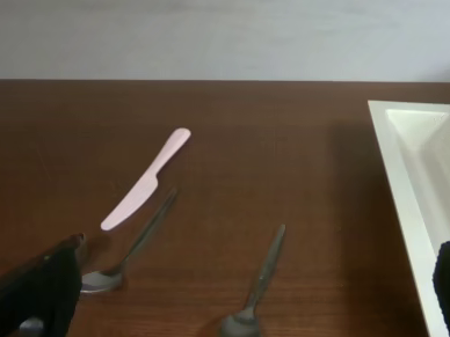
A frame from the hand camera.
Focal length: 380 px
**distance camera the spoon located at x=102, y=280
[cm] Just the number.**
28.0

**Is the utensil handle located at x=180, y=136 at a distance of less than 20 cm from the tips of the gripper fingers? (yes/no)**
no

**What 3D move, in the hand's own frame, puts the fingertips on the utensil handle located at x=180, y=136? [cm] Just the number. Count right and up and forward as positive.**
-9.7, -13.5, 33.8

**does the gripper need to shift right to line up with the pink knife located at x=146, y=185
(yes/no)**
no

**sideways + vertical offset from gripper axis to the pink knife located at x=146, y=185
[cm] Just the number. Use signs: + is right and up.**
-11.5, -14.6

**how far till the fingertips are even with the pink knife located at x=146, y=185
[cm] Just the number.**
24.6

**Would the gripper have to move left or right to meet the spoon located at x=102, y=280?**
left

